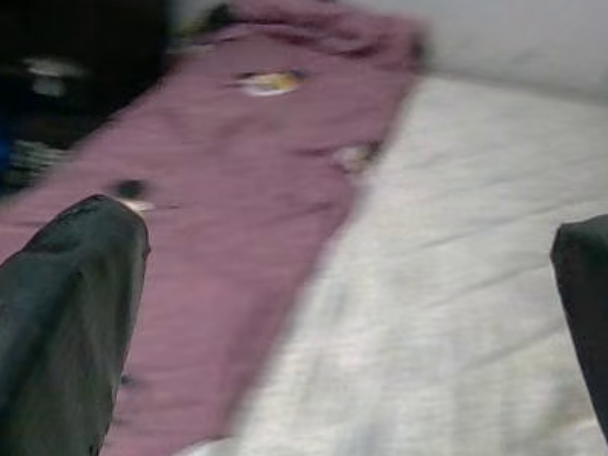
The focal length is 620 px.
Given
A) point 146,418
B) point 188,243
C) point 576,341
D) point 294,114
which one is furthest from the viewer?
point 294,114

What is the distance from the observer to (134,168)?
0.904 m

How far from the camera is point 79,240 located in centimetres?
7.7

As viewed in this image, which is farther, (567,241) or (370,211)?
(370,211)

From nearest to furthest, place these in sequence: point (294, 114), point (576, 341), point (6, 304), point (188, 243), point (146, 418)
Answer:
1. point (6, 304)
2. point (576, 341)
3. point (146, 418)
4. point (188, 243)
5. point (294, 114)

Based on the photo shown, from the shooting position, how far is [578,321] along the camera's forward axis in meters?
0.097

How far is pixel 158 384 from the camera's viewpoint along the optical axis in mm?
575

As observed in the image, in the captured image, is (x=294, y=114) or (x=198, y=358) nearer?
(x=198, y=358)

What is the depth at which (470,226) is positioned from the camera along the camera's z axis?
84.6 centimetres

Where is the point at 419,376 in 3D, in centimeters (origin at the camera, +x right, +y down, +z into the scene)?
(11.3, 14.4, 62.3)

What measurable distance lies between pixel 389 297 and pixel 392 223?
0.494 ft

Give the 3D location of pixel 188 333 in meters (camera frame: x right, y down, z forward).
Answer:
(-0.114, 0.103, 0.628)

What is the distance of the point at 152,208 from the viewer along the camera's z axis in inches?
32.48

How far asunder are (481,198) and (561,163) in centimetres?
19.6

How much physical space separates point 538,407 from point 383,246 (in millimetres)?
270

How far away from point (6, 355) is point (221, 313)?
599 millimetres

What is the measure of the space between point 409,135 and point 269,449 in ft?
2.140

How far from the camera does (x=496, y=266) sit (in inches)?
30.68

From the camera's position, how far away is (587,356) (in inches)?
3.72

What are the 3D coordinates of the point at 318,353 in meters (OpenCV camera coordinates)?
(0.015, 0.125, 0.638)

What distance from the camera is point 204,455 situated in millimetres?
525

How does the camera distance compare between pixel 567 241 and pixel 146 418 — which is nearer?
pixel 567 241

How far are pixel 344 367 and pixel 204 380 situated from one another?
0.137 m
